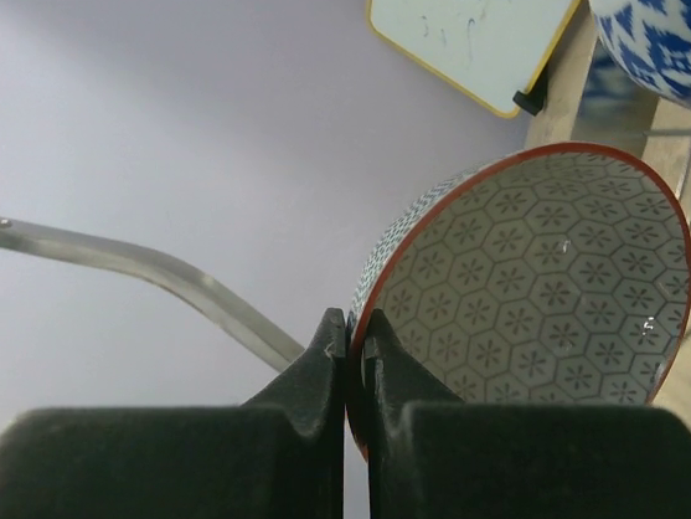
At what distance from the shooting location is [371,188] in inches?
24.48

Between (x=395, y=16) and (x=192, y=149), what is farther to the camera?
(x=192, y=149)

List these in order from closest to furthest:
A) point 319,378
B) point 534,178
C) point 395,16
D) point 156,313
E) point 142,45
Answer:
1. point 319,378
2. point 534,178
3. point 395,16
4. point 142,45
5. point 156,313

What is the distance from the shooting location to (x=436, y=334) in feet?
0.559

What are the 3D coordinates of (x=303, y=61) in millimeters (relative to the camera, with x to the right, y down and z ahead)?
(-52, -244, 605)

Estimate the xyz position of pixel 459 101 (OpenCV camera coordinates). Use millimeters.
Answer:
(139, -192, 588)

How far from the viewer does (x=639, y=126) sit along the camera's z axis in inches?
7.34

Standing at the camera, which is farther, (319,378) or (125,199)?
(125,199)

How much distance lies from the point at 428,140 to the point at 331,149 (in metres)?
0.122

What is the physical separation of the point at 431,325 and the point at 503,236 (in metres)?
0.039

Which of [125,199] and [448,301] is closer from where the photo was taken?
[448,301]

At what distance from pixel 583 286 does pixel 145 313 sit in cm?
63.3

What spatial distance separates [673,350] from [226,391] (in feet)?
2.032

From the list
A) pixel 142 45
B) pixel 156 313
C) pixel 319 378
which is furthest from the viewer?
pixel 156 313

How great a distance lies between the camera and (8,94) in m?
0.646

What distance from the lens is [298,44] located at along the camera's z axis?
1.974 feet

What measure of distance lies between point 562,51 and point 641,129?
1.073 feet

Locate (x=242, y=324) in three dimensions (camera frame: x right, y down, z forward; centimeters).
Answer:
(-4.8, 3.0, 22.7)

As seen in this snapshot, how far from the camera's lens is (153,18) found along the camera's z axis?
2.018ft

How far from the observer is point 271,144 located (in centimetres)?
62.9

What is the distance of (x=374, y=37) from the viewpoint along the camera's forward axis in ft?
1.933

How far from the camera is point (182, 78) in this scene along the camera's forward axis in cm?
62.6

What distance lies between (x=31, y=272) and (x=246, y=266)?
12.26 inches
